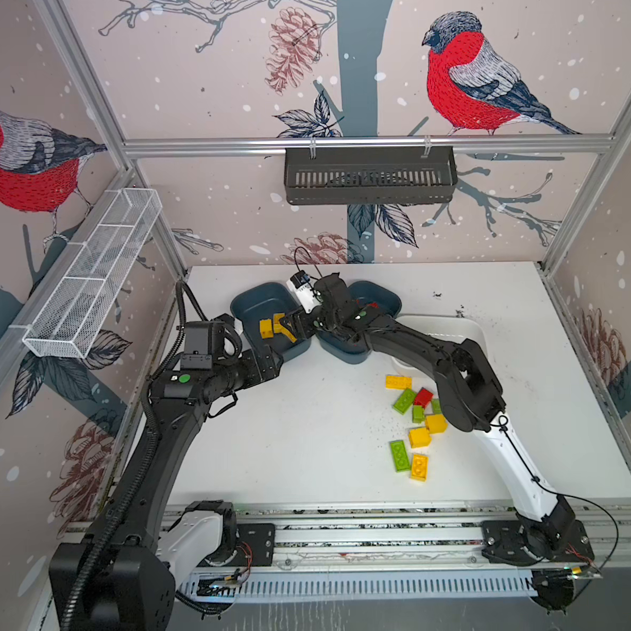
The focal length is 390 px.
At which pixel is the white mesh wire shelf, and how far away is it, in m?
(93, 270), 0.810 m
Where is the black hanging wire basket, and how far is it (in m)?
(313, 176), 0.974 m
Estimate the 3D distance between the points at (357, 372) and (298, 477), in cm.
28.7
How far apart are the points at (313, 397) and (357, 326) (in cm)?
29.3
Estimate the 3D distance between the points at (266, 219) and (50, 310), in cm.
61.3
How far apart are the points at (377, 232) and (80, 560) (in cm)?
102.2
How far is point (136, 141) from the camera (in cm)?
95.4
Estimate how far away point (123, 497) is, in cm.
42.5
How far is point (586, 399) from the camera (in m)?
0.968
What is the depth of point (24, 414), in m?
0.684
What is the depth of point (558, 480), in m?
0.825
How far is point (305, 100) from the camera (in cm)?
91.3
